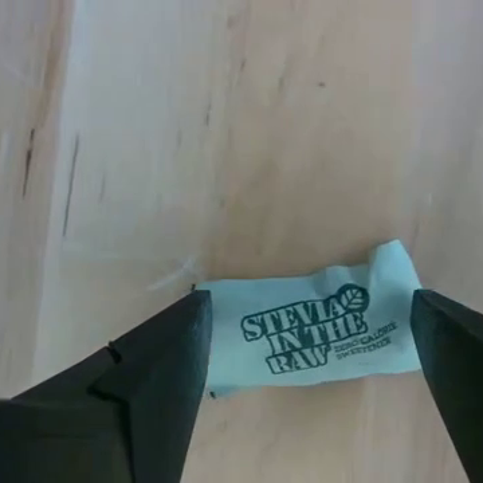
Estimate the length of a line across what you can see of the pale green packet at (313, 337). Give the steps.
Physical size ≈ 2.8 cm
Opposite edges: (306, 276), (319, 381)
Apparent size = √((319 − 306)² + (381 − 276)²) = 106 px
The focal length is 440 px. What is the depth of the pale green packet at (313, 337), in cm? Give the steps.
Distance from the camera = focal length × physical size ÷ apparent size = 440 × 2.8 ÷ 106 = 11.6 cm
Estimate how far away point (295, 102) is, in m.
0.114
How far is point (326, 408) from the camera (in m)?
0.118
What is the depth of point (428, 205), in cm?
11.4
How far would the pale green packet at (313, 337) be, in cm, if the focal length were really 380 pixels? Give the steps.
Distance from the camera = focal length × physical size ÷ apparent size = 380 × 2.8 ÷ 106 = 10.0 cm
